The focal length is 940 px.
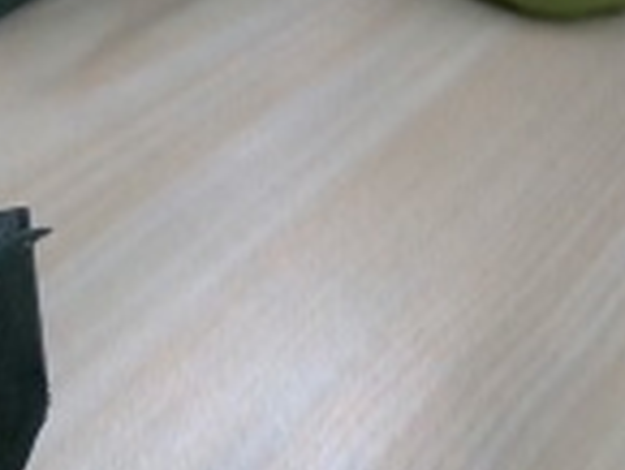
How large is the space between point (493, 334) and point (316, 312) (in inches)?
1.14

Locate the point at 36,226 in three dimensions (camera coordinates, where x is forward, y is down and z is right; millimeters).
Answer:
(162, -2, -47)

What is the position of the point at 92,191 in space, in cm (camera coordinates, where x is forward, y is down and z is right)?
(16.7, -0.8, -3.9)

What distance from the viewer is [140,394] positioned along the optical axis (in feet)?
0.468

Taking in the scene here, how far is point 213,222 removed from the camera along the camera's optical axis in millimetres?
164

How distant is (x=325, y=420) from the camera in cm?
14.2

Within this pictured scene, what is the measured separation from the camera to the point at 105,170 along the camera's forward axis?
17.1 cm

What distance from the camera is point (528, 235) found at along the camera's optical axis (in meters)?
0.167

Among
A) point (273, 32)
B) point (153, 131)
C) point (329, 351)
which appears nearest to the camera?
point (329, 351)

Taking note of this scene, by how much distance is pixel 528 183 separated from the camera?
0.175m

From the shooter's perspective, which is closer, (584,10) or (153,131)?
(153,131)

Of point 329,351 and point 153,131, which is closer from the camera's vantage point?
point 329,351

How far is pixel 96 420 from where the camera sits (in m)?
0.140

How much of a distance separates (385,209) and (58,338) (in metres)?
0.061

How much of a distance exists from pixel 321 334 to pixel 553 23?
98 millimetres

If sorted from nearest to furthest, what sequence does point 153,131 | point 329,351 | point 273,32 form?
point 329,351
point 153,131
point 273,32

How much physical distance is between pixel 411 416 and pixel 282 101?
0.071 meters

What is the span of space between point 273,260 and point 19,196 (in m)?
0.047

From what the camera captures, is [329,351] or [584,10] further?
[584,10]

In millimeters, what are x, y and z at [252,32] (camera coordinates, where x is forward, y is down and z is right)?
(197, -43, -13)

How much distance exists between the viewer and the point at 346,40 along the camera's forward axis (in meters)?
0.197

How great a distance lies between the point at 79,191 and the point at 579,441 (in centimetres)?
9.4

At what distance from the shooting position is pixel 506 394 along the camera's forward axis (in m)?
0.146
